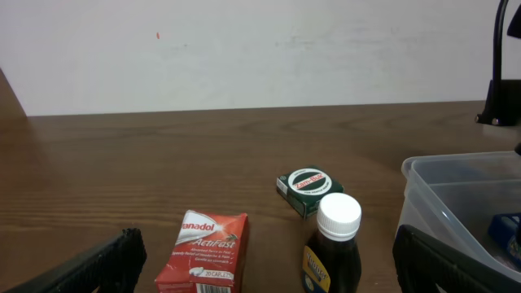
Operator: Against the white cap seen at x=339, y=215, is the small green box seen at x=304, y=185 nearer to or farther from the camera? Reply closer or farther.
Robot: farther
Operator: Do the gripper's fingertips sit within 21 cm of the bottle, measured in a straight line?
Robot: yes
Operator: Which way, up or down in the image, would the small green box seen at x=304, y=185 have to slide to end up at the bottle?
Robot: down
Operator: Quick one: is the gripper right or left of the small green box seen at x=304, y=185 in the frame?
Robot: left
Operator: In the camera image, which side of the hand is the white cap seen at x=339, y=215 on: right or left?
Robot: right
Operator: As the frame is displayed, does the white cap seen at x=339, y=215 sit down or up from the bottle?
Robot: up
